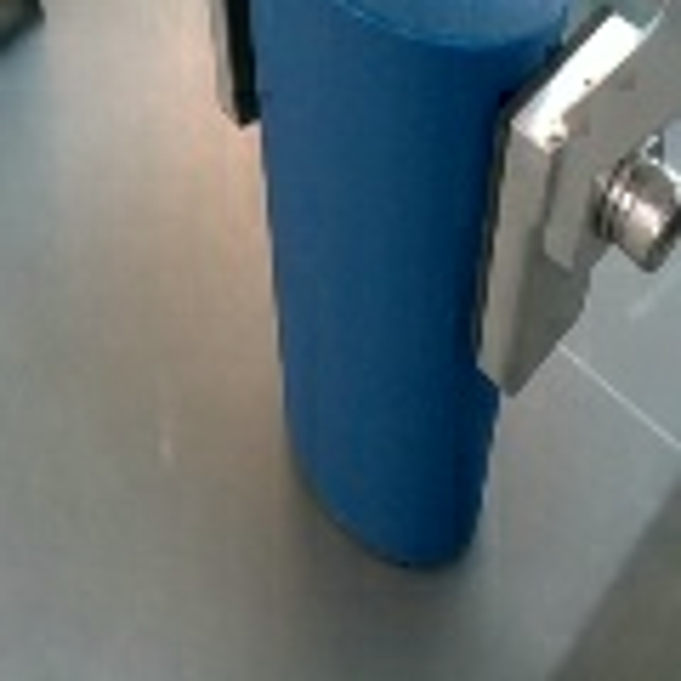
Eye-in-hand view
From the viewpoint of this photo, the surface at (524, 343) is 13.1 cm away.
The real-world distance between the surface at (581, 349) and the surface at (473, 31) is approximately 11.5 cm.
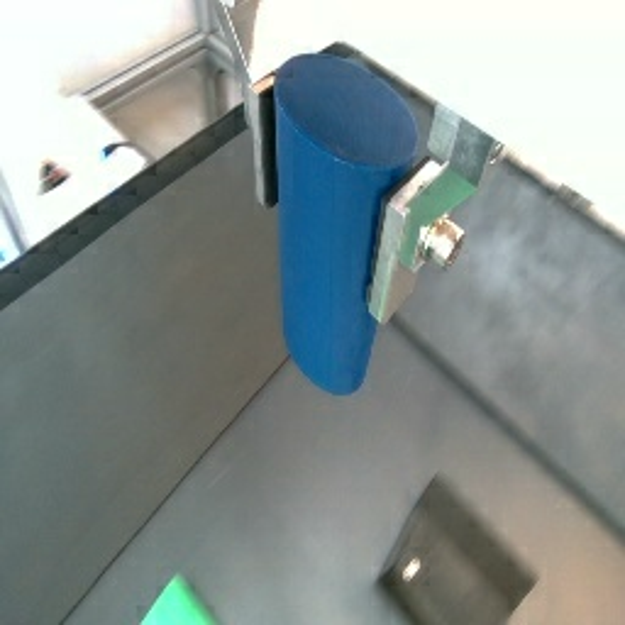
From the viewpoint of this photo, the surface at (128, 401) is 38.5 cm away.
The real-world distance between the surface at (367, 560) and the surface at (128, 401) is approximately 28.2 cm.
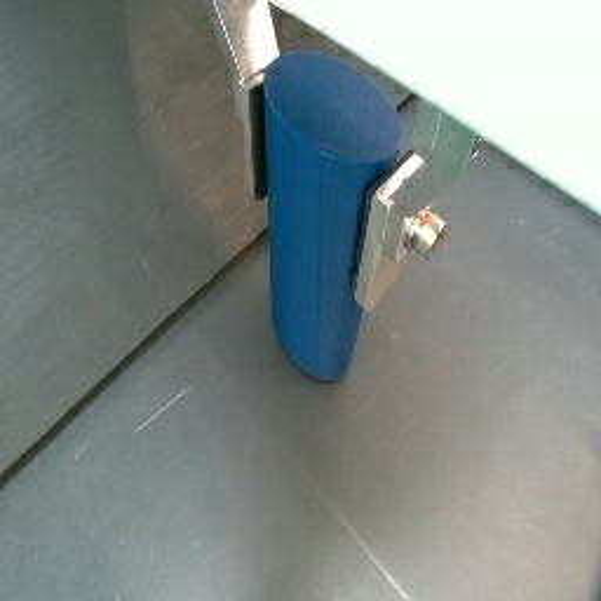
From the viewpoint of this photo, the surface at (447, 306) is 21.5 cm away.
The real-world distance between the surface at (80, 177) and the surface at (529, 268) is approximately 25.6 cm.
